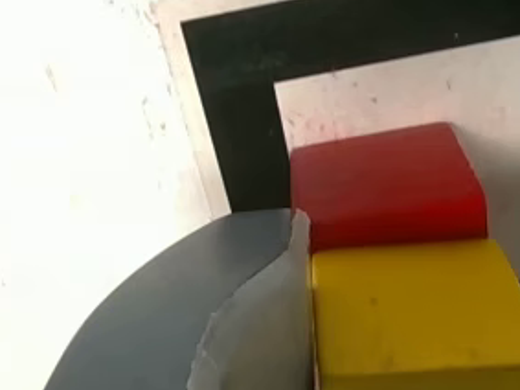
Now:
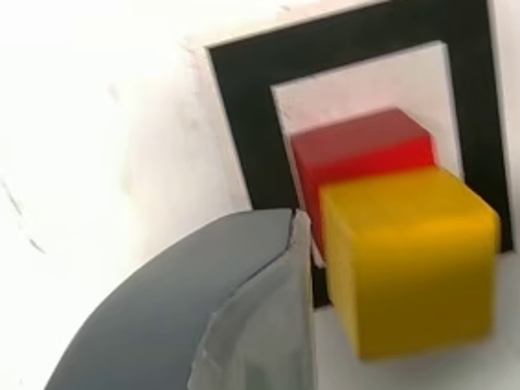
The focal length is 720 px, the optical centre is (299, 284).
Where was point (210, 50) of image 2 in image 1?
[185, 26]
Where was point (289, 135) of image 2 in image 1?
[293, 149]
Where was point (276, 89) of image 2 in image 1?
[278, 87]
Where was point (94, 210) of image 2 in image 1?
[31, 224]
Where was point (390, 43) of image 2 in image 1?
[449, 31]
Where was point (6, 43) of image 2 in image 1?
out of view
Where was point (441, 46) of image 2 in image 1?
out of view
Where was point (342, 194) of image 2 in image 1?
[337, 275]
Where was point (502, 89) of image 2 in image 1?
out of view
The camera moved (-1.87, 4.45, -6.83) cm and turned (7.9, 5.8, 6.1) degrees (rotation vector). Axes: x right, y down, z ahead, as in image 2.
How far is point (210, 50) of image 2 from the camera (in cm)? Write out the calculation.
Same point in image 1: (185, 26)
Lens distortion: small
Corrected for the turn = (185, 26) rotated by (-7.9, -5.8, -6.1) degrees = (93, 146)
Shift in x = 93 − 210 = -117 px
Pixels from centre = 93 − 299 = -206 px
Depth = (focal length × move right − pixels from centre × move ahead) / shift = (720 × (-1.87) − (-206) × (-6.83)) / (-117) = (-1346.4 − 1406.98) / (-117) = -2753.38 / (-117) = 23.5 cm
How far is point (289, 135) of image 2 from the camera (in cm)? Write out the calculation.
Same point in image 1: (293, 149)
Lens distortion: small
Corrected for the turn = (293, 149) rotated by (-7.9, -5.8, -6.1) degrees = (212, 254)
Shift in y = 254 − 135 = 119 px
Pixels from centre = 254 − 284 = -30 px
Depth = (focal length × move down − pixels from centre × move ahead) / shift = (720 × 4.45 − (-30) × (-6.83)) / 119 = (3204 − 204.9) / 119 = 2999.1 / 119 = 25.2 cm
